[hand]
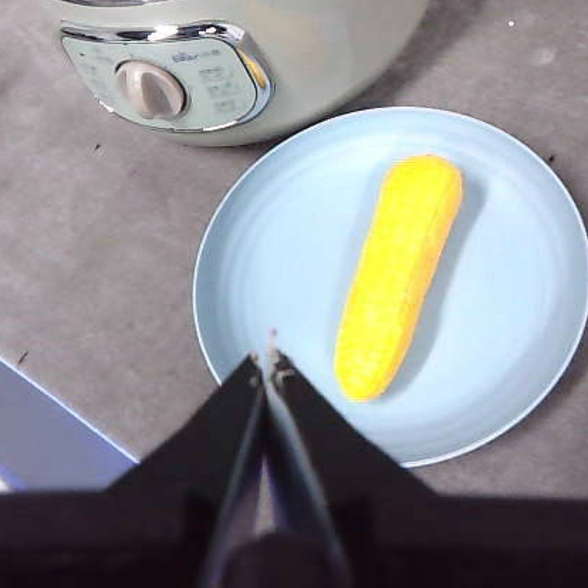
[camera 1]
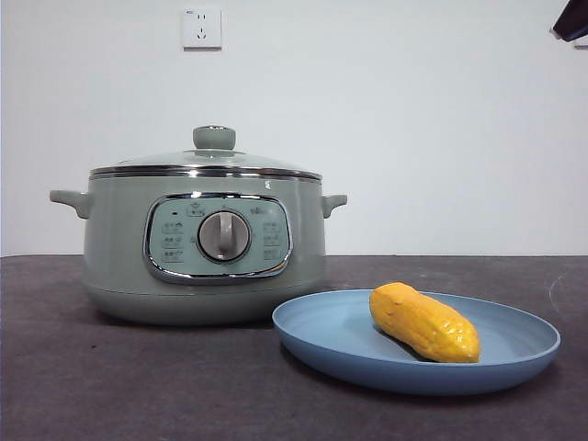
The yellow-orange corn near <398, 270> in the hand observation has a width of 0.038 m.
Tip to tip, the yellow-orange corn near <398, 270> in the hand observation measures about 0.130 m.
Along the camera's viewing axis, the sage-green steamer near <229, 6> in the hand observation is 0.310 m out.
